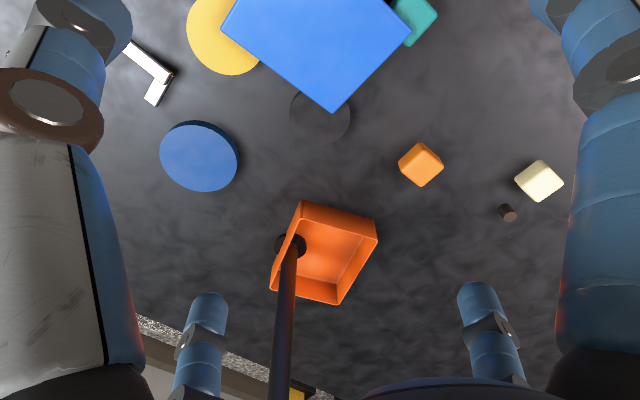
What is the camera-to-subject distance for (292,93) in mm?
520

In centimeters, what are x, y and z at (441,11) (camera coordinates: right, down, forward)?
(15.3, -23.7, 46.2)

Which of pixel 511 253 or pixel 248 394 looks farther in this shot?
pixel 248 394

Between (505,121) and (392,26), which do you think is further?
(505,121)

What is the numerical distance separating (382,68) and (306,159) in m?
0.18

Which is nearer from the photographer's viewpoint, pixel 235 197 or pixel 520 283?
pixel 235 197

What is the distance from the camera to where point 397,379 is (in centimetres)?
96.4

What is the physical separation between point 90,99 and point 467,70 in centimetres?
51.5

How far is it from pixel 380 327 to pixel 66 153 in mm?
842

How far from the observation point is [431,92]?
0.52 m

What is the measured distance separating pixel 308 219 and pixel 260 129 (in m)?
0.16

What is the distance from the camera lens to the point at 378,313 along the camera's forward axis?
31.71 inches

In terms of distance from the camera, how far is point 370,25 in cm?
43.0

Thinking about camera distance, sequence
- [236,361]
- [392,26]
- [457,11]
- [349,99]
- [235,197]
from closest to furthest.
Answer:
[392,26]
[457,11]
[349,99]
[235,197]
[236,361]

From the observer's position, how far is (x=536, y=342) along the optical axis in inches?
34.38

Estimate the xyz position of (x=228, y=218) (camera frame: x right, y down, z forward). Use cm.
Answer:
(-16.2, 3.3, 64.9)

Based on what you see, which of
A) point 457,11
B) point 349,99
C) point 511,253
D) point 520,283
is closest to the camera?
point 457,11

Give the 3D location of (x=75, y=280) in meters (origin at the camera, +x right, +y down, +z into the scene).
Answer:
(-0.037, 0.012, 0.056)

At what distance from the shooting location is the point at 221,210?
0.64 meters

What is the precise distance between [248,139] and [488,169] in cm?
38.7

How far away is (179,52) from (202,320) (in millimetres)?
409

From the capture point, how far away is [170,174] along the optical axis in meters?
0.57

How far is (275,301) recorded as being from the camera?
2.557 feet
